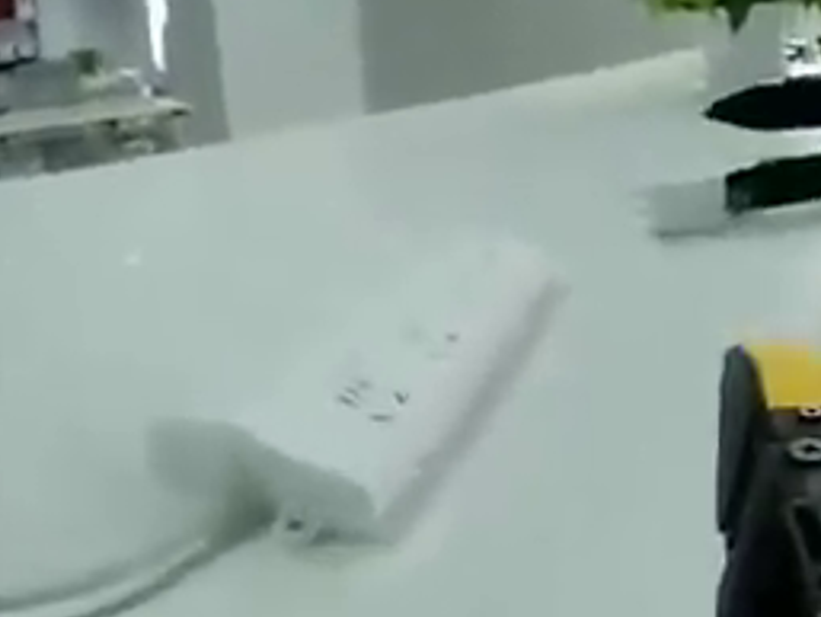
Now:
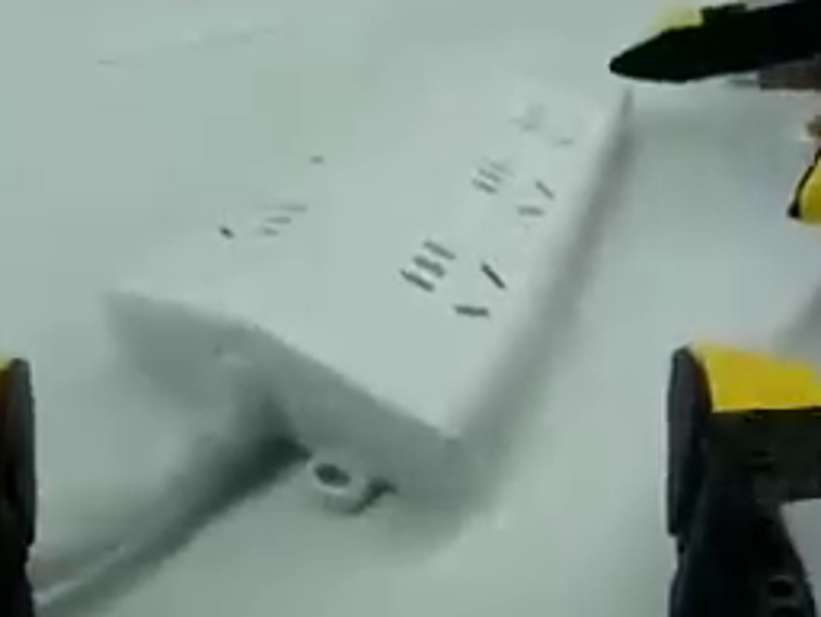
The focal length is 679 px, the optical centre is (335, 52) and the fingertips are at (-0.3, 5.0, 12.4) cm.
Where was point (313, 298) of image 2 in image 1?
[283, 412]
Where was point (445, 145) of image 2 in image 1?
[413, 303]
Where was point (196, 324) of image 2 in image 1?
[201, 430]
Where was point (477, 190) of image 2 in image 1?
[432, 331]
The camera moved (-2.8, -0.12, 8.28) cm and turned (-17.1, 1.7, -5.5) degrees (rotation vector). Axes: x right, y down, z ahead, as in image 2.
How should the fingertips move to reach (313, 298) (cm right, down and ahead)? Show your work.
Same point in image 1: (283, 412)
Lens distortion: too large to triangulate
Depth ≈ 14.2 cm
Right of the camera ≈ -0.5 cm
Down from the camera ≈ 5.4 cm
Offset = (right, down, depth) - fingertips = (-0.5, 5.4, 14.2) - (-0.3, 5.0, 12.4) = (-0.2, 0.4, 1.8) cm
Is that point where the fingertips would close? no
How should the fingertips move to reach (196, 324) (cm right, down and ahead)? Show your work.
Same point in image 1: (201, 430)
Lens distortion: too large to triangulate
Depth ≈ 13.6 cm
Right of the camera ≈ -3.0 cm
Down from the camera ≈ 5.8 cm
Offset = (right, down, depth) - fingertips = (-3.0, 5.8, 13.6) - (-0.3, 5.0, 12.4) = (-2.7, 0.8, 1.2) cm
Is that point where the fingertips would close? maybe
